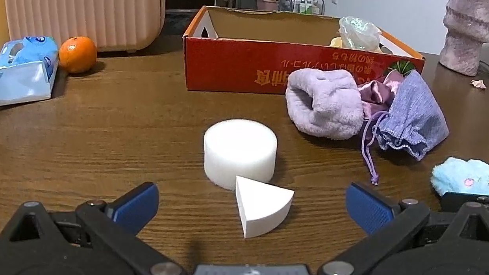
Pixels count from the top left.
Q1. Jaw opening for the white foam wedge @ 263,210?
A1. 3.4 cm

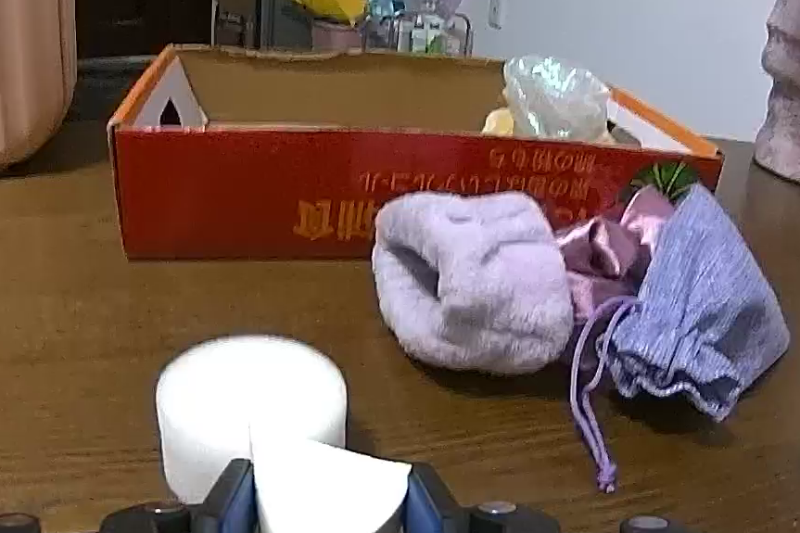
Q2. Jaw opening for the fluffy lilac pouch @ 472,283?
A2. 9.0 cm

